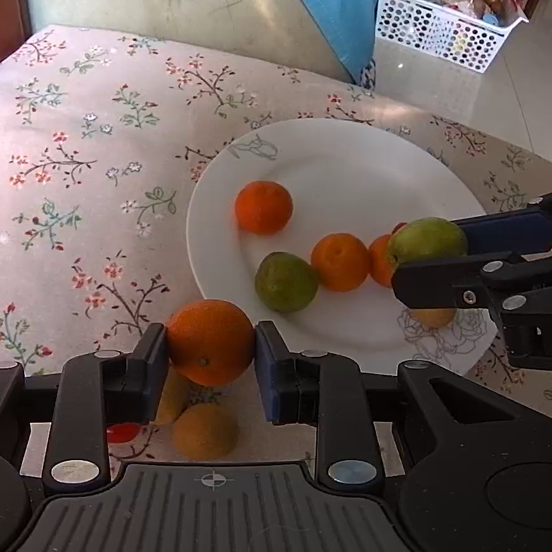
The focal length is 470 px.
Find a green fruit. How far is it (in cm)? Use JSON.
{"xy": [286, 281], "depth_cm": 23.1}
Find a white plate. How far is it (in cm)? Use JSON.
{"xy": [353, 178], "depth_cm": 31.0}
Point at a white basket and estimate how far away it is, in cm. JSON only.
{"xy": [409, 20], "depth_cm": 109.1}
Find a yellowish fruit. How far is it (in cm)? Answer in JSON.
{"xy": [205, 432], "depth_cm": 18.7}
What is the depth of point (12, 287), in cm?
24.7
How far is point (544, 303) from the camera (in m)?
0.097
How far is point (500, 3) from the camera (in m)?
1.047
